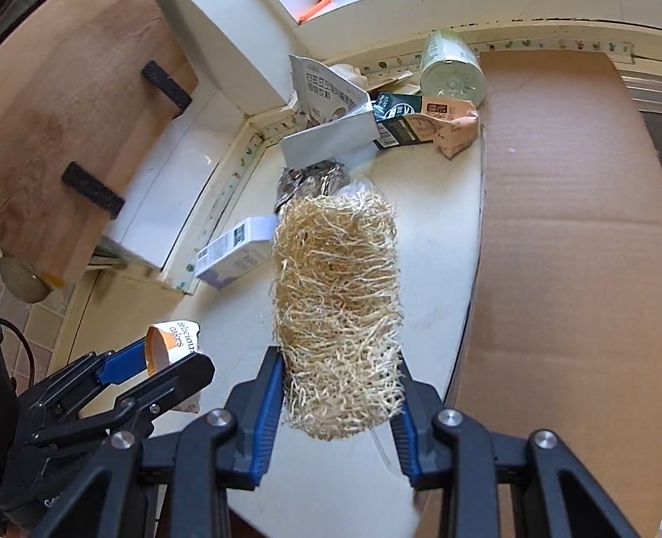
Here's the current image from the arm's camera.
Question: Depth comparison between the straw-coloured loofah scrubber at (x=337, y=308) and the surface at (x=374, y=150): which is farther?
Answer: The surface at (x=374, y=150) is farther.

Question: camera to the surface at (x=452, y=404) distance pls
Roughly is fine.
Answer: Roughly 0.18 metres from the viewpoint.

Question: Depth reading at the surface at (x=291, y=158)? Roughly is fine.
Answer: Close to 0.29 metres.

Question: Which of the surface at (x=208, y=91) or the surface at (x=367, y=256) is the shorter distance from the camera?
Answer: The surface at (x=367, y=256) is the nearer one.

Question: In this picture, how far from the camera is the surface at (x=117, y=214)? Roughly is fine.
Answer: Roughly 0.29 metres from the viewpoint.

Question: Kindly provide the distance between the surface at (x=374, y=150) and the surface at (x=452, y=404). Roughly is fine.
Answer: The distance is about 0.26 metres.

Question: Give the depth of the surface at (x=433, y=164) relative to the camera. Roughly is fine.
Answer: About 0.28 metres.

